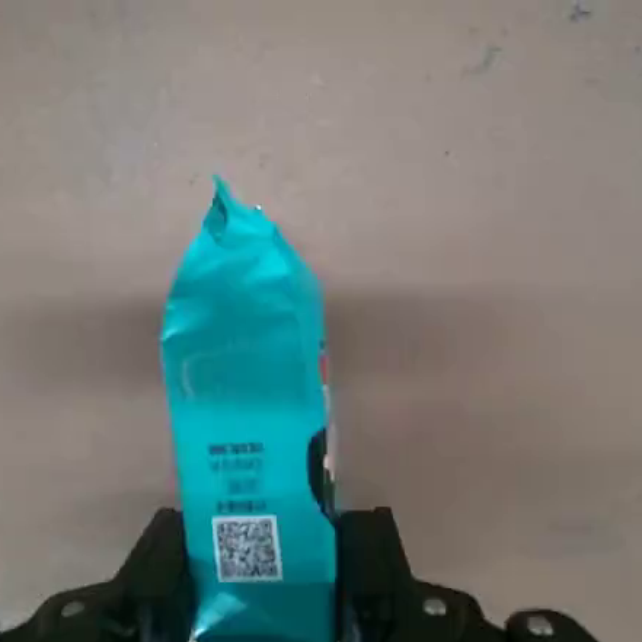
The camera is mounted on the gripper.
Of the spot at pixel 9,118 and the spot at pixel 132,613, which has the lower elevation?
the spot at pixel 9,118
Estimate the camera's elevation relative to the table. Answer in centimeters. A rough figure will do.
19 cm
